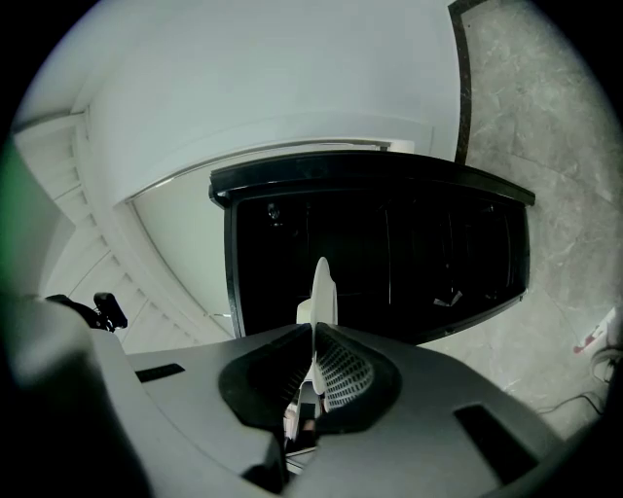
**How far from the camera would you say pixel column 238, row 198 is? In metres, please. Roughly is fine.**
Roughly 0.29m.

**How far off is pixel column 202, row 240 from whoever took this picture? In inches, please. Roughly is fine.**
Approximately 44in.

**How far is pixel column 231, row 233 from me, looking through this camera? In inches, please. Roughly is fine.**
Pixel column 231, row 233 sits about 12in away.

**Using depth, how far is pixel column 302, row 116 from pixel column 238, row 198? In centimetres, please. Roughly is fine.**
I get 51cm.

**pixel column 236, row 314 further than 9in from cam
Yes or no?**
yes

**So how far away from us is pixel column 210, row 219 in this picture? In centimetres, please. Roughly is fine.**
Around 101cm.

